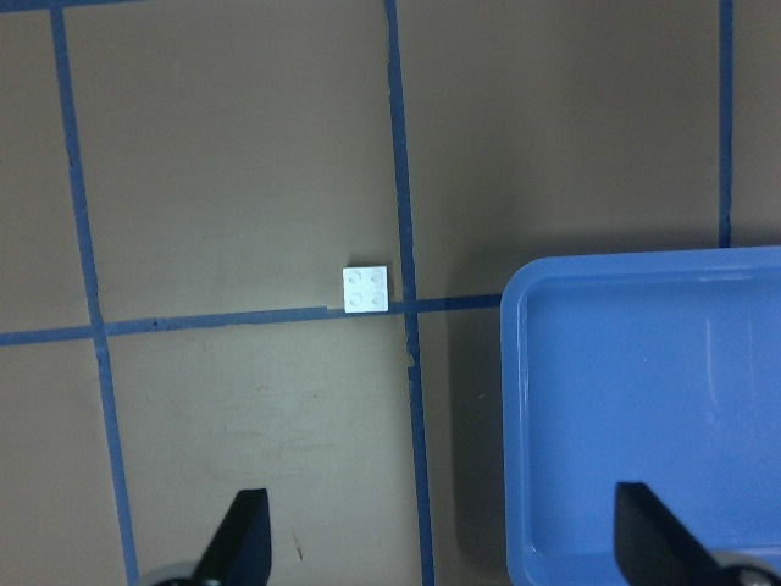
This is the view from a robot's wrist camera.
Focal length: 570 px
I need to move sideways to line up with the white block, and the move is 36 mm left.
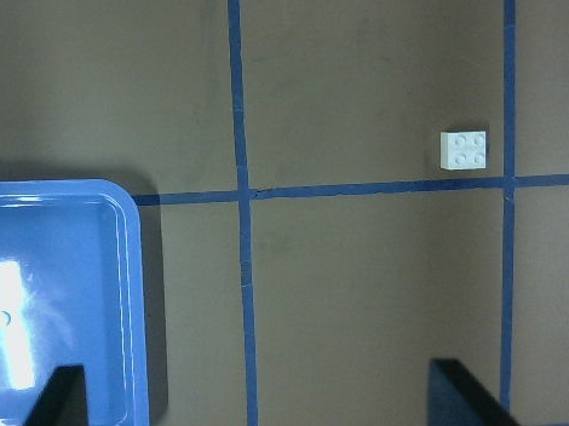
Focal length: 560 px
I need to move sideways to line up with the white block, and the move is 203 mm right.
